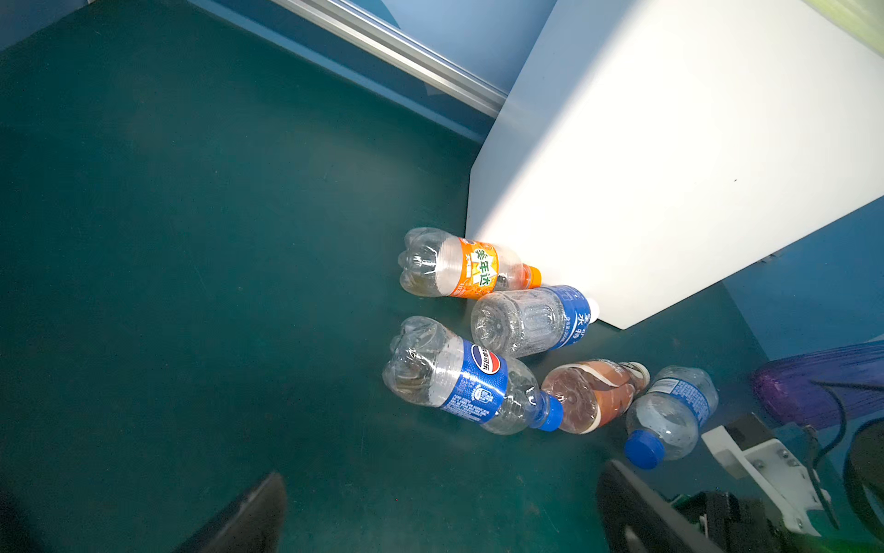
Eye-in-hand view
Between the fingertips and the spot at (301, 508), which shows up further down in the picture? The spot at (301, 508)
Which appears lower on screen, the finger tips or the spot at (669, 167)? The finger tips
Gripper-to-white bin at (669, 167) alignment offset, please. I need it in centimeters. 18.6 centimetres to the right, 6.2 centimetres up
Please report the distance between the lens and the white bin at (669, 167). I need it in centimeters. About 24.3 centimetres
